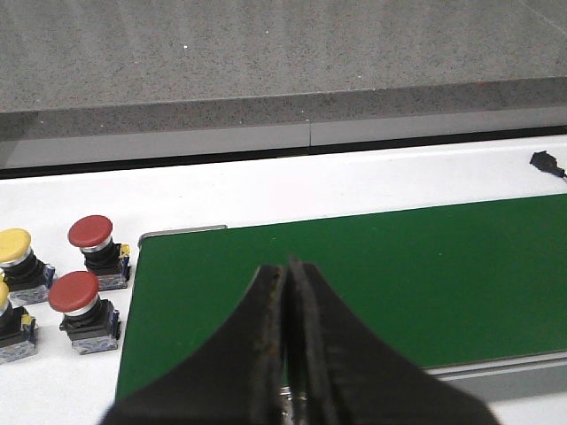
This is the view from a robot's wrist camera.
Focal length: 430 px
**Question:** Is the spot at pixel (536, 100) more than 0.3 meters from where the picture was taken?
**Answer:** yes

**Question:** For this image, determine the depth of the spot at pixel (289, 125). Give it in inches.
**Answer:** 21.8

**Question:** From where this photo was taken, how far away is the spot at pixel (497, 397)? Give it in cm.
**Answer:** 33.8

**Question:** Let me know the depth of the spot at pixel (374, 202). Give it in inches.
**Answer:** 20.3

